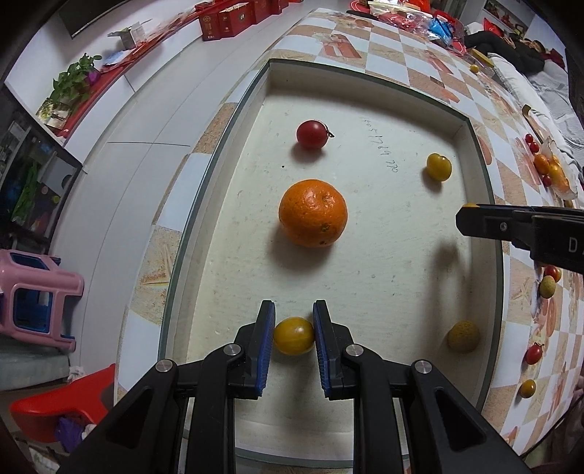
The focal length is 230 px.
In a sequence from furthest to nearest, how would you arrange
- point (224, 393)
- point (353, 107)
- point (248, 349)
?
point (353, 107) > point (248, 349) > point (224, 393)

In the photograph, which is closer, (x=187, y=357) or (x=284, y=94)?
(x=187, y=357)

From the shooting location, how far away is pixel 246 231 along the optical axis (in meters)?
0.143

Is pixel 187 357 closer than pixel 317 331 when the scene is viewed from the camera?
No

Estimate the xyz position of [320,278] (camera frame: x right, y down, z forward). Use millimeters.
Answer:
(16, 18, 136)

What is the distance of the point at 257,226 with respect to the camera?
0.144 metres

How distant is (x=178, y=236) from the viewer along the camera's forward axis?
0.141 metres

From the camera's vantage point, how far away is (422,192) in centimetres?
15.6

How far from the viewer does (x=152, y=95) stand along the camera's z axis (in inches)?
36.90

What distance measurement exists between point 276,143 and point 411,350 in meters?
0.181

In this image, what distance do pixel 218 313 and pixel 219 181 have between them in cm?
8.3

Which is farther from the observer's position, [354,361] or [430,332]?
[430,332]

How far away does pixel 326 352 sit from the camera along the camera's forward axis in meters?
0.080

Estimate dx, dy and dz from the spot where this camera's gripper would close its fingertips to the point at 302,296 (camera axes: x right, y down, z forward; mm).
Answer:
(5, -6, 3)

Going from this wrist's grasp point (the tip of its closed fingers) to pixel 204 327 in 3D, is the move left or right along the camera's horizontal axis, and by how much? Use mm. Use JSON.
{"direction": "left", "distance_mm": 56}

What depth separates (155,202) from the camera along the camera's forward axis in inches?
30.06

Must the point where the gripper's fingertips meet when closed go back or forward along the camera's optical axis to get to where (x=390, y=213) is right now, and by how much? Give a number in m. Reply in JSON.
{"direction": "forward", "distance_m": 0.019}

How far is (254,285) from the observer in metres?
0.135

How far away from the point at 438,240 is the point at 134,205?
1.008 metres

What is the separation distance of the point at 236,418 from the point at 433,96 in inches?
15.41

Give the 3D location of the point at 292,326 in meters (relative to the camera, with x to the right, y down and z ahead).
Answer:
(-0.001, 0.039, 0.110)

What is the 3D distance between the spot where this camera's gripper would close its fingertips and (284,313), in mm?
7

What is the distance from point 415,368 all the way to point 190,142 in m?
1.053

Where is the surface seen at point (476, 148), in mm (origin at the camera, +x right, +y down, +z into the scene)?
(170, -94, 143)

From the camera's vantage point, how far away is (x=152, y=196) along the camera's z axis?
771 millimetres

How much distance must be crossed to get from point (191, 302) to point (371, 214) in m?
0.131

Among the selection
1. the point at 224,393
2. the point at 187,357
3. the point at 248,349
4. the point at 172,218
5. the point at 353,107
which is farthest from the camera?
the point at 353,107
